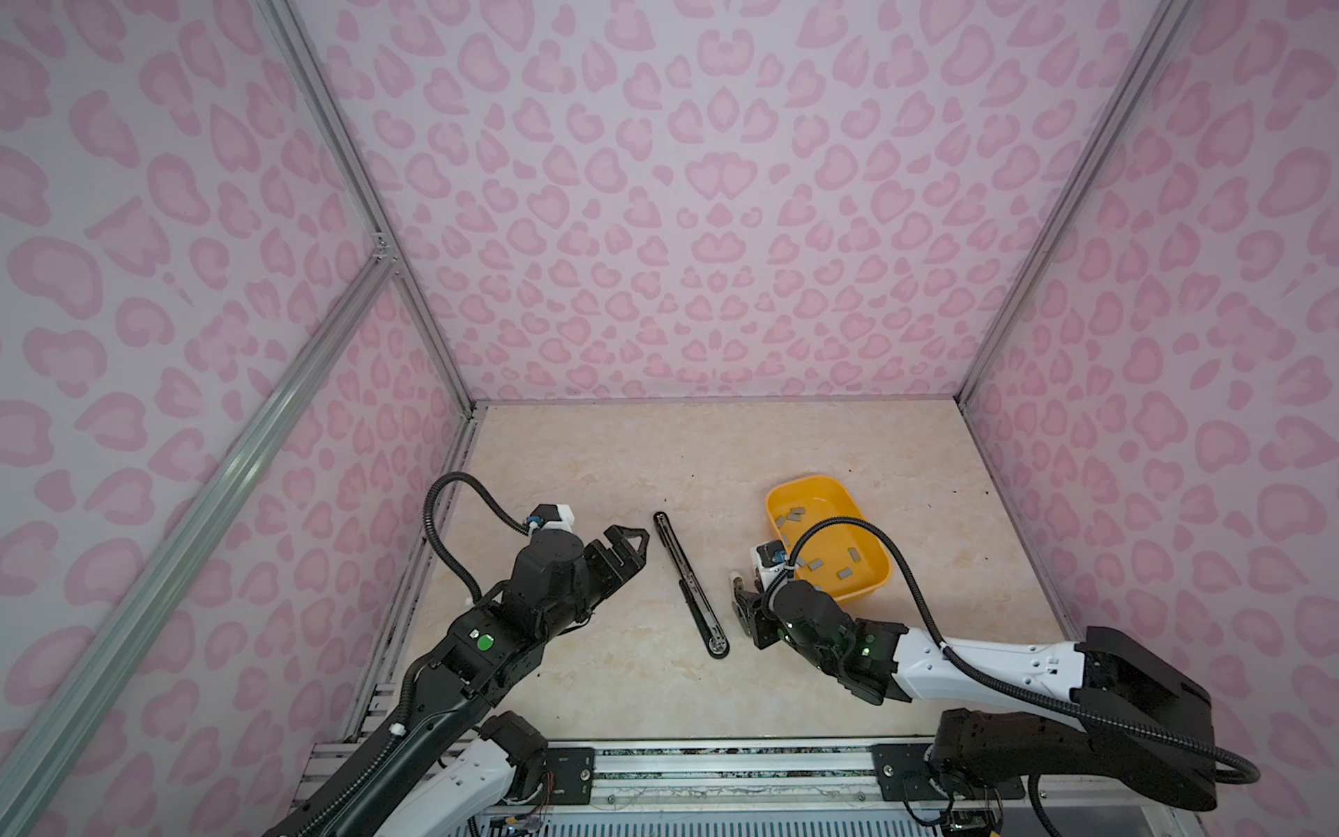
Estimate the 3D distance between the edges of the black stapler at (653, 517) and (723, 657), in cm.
28.0
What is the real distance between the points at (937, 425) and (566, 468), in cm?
84.6
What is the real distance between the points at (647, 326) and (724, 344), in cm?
17.4
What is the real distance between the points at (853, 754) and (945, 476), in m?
0.587
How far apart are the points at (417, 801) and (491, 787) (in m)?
0.087
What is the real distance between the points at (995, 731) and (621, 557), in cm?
48.0
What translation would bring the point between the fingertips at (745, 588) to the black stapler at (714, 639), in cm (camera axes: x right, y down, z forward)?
-4.9, 8.9, 2.1
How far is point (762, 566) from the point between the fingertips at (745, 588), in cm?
11.6
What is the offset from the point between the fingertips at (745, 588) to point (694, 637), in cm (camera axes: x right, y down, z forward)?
-8.2, 9.5, 4.4
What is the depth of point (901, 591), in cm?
93.2
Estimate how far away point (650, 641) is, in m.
0.877
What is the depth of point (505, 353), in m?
1.168
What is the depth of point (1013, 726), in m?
0.581
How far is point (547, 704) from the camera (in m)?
0.816
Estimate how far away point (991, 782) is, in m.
0.622
